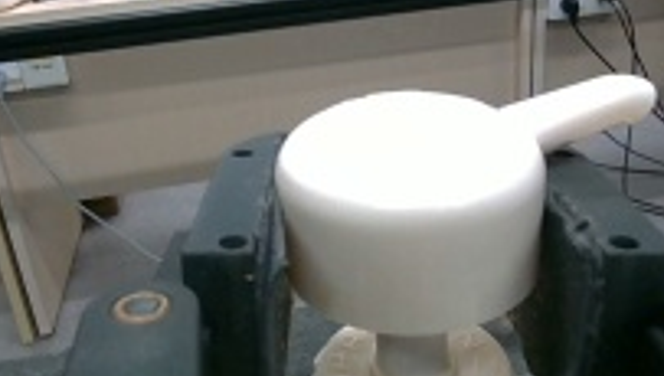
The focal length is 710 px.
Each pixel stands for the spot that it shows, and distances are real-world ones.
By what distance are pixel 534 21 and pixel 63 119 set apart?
1.02m

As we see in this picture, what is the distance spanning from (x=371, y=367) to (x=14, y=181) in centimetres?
156.8

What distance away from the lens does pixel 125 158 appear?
153.6 centimetres

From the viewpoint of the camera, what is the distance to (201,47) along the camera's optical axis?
4.791 feet

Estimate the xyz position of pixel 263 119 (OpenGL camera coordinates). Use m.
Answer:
(-0.150, 0.152, -1.549)

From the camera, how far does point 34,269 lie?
1614 millimetres

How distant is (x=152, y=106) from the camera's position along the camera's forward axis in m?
1.50

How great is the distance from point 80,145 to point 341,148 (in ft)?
4.97

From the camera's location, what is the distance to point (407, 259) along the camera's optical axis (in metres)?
0.08

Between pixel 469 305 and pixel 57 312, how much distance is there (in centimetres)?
182.2

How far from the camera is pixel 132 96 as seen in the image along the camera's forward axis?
147.8 centimetres

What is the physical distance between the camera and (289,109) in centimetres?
154.9

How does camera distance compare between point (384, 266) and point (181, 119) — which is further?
point (181, 119)

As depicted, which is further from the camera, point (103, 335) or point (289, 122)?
point (289, 122)

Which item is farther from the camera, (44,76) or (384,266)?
(44,76)

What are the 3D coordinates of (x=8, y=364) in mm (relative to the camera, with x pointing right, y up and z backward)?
(-721, -392, -1613)

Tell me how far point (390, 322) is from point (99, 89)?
4.843 ft

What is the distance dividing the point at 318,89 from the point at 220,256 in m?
1.48

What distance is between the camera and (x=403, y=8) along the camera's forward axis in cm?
96.9

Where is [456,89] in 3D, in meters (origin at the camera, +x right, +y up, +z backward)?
(0.279, 0.222, -1.583)

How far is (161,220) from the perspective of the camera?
2.15m
